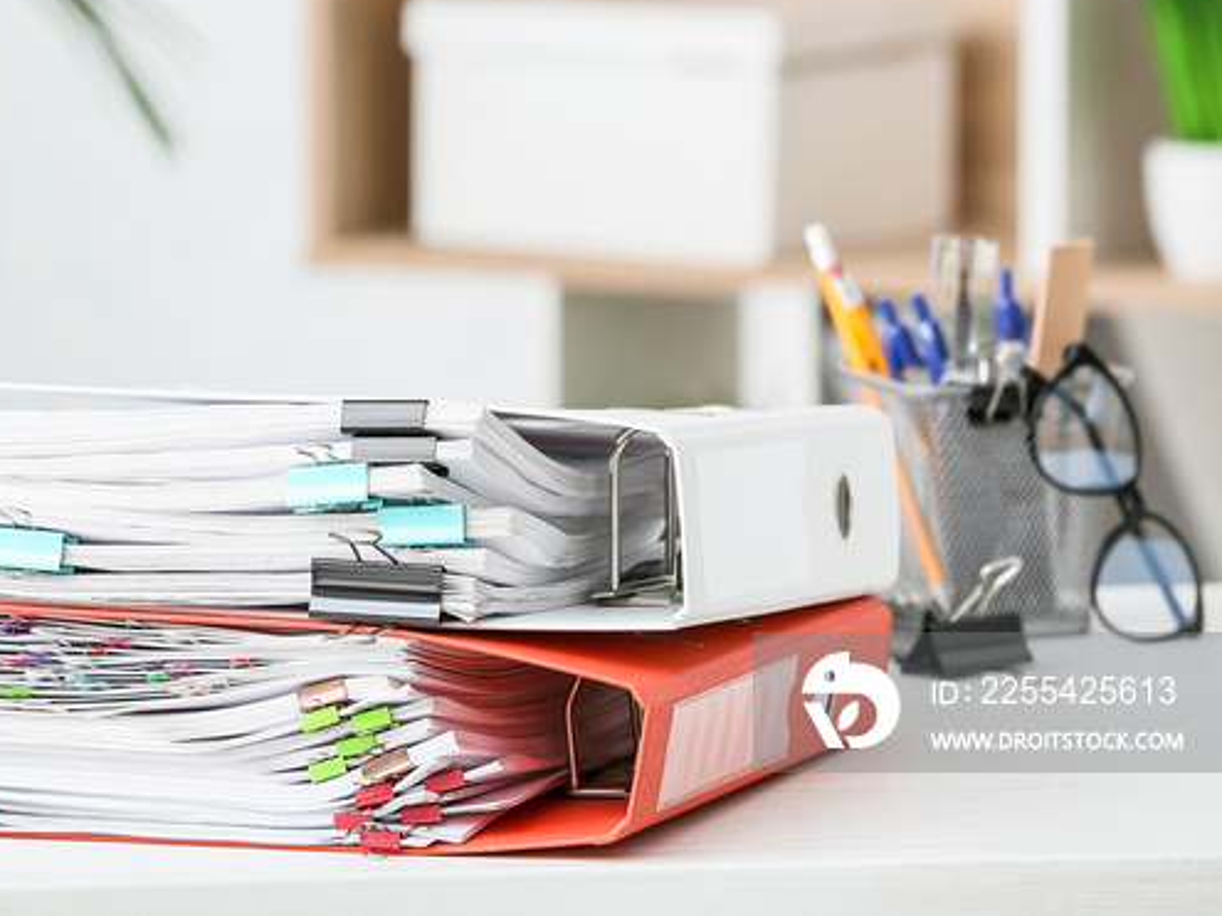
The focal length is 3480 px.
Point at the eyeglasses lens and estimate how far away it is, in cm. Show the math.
Position in the image: (1084, 433)
Edges: (1072, 371), (1099, 490)
Size in the image = sqrt((1099 - 1072)**2 + (490 - 371)**2) = 122 px
True size ~ 5.0 cm
Depth = focal length * true size / size in the image = 3480 * 5.0 / 122 = 142.6 cm
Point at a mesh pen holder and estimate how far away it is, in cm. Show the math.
Position in the image: (983, 507)
Edges: (852, 371), (1087, 628)
Size in the image = sqrt((1087 - 852)**2 + (628 - 371)**2) = 348 px
True size ~ 14.1 cm
Depth = focal length * true size / size in the image = 3480 * 14.1 / 348 = 141.0 cm
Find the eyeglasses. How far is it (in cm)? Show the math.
Position in the image: (1104, 467)
Edges: (1065, 354), (1171, 635)
Size in the image = sqrt((1171 - 1065)**2 + (635 - 354)**2) = 300 px
True size ~ 12.4 cm
Depth = focal length * true size / size in the image = 3480 * 12.4 / 300 = 143.8 cm
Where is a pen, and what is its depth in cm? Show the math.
Position in the image: (875, 364)
Edges: (815, 225), (949, 611)
Size in the image = sqrt((949 - 815)**2 + (611 - 225)**2) = 409 px
True size ~ 16.8 cm
Depth = focal length * true size / size in the image = 3480 * 16.8 / 409 = 142.9 cm
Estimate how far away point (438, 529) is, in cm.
116.4
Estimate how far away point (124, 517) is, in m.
1.195
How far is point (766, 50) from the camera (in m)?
2.207
